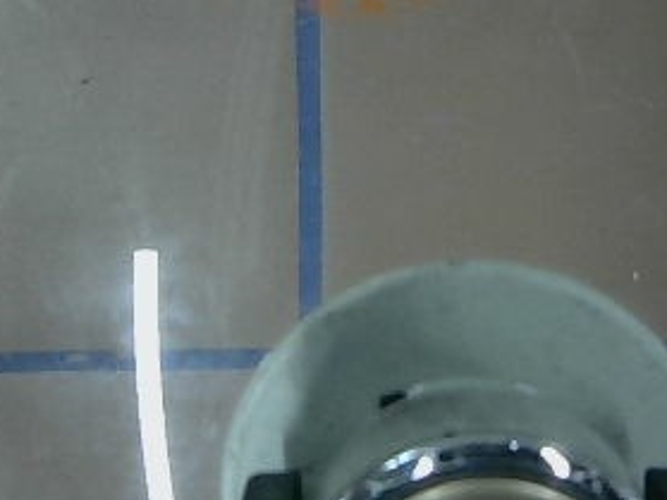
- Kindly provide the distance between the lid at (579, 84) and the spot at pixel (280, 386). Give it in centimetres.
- 33.1 centimetres.
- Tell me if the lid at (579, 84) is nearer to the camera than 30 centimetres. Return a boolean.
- False
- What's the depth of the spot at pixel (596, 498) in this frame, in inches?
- 5.3 inches.
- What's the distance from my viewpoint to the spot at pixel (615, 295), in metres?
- 0.496 metres.
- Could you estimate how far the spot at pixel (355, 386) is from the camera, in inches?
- 6.2 inches.
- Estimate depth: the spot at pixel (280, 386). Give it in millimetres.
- 160 millimetres.
